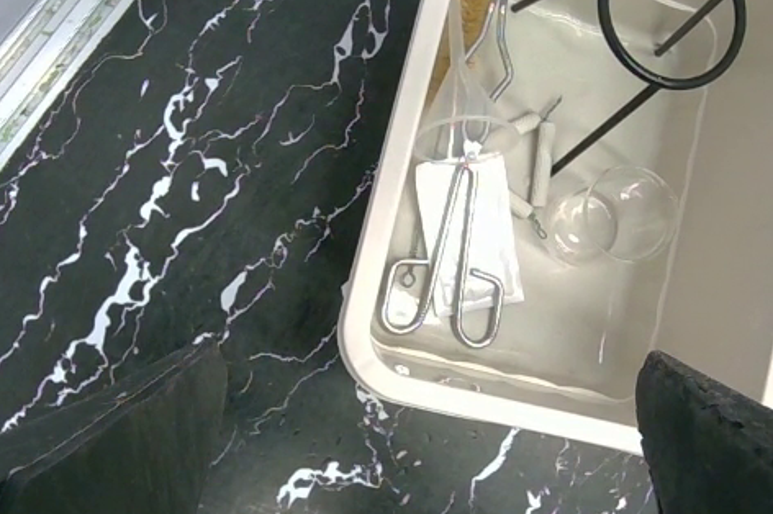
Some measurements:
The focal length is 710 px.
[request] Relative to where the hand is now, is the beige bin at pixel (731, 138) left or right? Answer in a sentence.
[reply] With respect to the fingers, the beige bin is located on the right.
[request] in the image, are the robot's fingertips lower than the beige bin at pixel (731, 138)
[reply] Yes.
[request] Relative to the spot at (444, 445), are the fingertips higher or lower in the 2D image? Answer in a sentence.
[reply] In the 2D image, the fingertips appear higher than the spot at (444, 445).
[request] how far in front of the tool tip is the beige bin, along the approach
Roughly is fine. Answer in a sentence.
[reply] Only counting the approach direction, the beige bin is forward of the fingertip plane by 247 mm.
